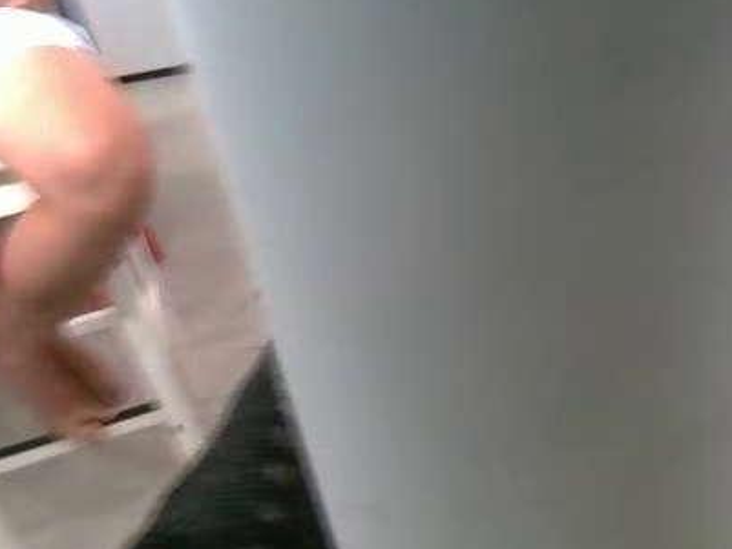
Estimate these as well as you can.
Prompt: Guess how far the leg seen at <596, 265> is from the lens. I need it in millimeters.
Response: Looks like 49 millimeters.

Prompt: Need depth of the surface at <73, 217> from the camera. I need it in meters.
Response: Close to 0.806 meters.

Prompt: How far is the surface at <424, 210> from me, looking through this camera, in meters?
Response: Maybe 0.052 meters.

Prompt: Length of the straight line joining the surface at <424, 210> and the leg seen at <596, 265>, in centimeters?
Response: I get 1.3 centimeters.

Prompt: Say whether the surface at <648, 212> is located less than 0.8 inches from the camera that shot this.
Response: no

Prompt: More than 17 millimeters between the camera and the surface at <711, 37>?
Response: yes

